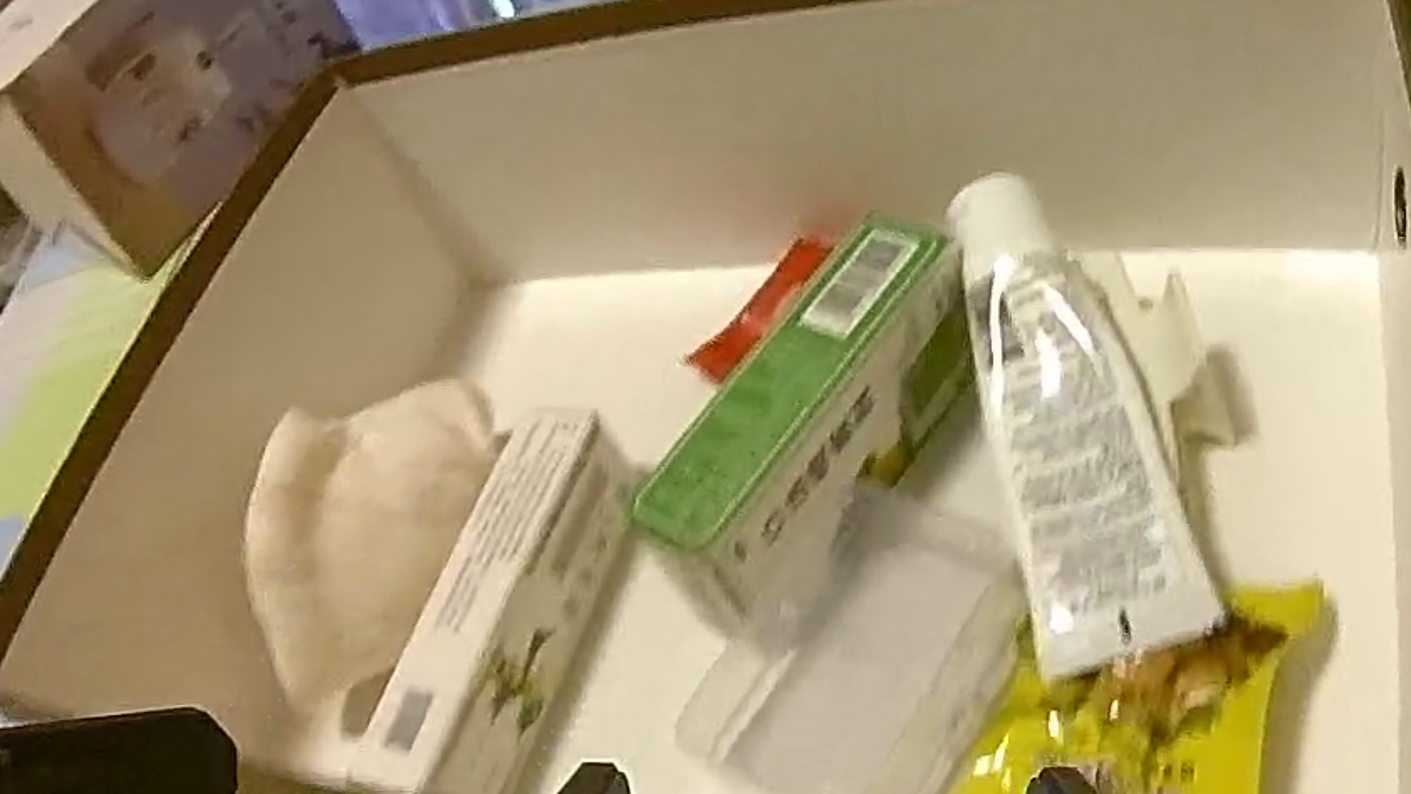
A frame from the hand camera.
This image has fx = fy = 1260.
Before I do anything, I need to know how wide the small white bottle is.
Roughly 1.7 in
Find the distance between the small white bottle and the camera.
Roughly 12.0 in
